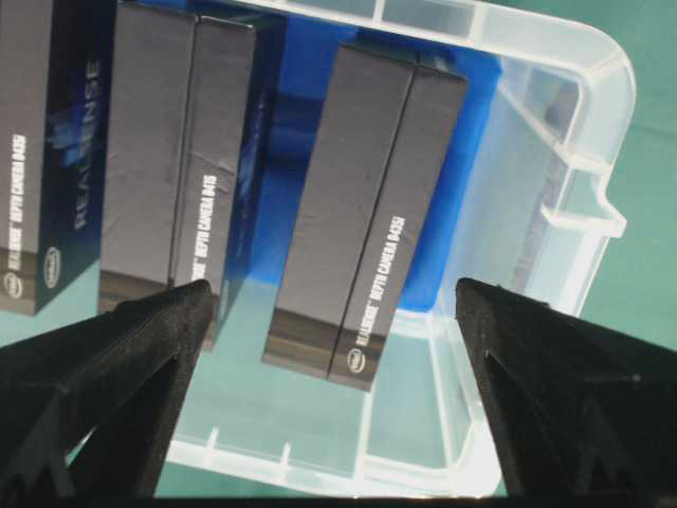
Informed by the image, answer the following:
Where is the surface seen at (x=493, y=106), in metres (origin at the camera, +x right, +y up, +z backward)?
(0.079, 0.079, -0.339)

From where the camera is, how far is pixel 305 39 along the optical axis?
353mm

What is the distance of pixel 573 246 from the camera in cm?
23.4

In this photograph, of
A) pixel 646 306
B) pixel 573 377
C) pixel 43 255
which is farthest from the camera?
pixel 646 306

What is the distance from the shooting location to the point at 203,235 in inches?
11.61

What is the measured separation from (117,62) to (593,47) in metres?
0.18

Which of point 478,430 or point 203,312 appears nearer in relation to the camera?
point 203,312

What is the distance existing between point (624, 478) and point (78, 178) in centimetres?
31.0

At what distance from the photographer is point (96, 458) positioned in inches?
4.76

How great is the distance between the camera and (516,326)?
0.12 meters

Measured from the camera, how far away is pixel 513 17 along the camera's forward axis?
0.21 metres

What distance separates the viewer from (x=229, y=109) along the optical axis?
272 millimetres

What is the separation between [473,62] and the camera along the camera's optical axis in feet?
1.09

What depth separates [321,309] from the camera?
11.85 inches

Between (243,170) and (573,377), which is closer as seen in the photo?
(573,377)

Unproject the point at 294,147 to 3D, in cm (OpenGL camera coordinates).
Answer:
(-2.1, 6.4, -37.4)

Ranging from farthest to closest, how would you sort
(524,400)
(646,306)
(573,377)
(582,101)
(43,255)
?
(646,306) → (43,255) → (582,101) → (524,400) → (573,377)

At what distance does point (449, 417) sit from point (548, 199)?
0.12 m

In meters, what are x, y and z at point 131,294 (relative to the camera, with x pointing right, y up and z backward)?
(-0.092, -0.013, -0.311)

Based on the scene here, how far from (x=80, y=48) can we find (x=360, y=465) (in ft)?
0.72

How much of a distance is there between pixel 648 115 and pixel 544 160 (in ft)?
0.51

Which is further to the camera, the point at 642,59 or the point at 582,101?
the point at 642,59

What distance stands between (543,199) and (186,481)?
34.9 cm
